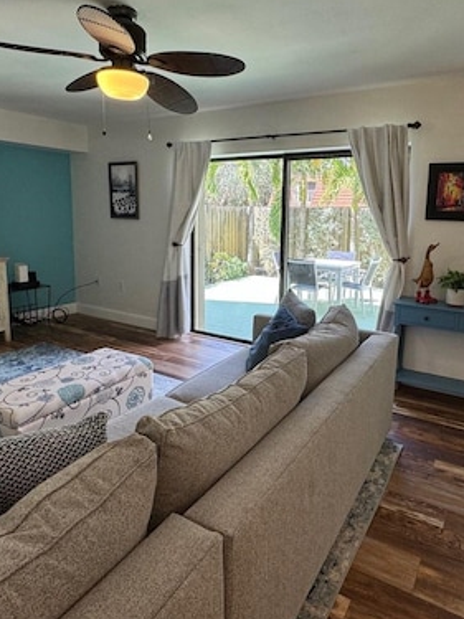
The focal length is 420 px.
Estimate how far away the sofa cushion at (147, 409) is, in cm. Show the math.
Opposite edges: (107, 439), (182, 402)
Actual size: about 39.4 cm
Size in the image = sqrt((182 - 107)^2 + (439 - 402)^2) = 84 px
Depth = focal length * actual size / size in the image = 420 * 39.4 / 84 = 197.0 cm
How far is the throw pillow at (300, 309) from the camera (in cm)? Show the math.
Opposite edges: (283, 295), (315, 325)
Actual size: about 24.0 cm
Size in the image = sqrt((315 - 283)^2 + (325 - 295)^2) = 44 px
Depth = focal length * actual size / size in the image = 420 * 24.0 / 44 = 229.1 cm
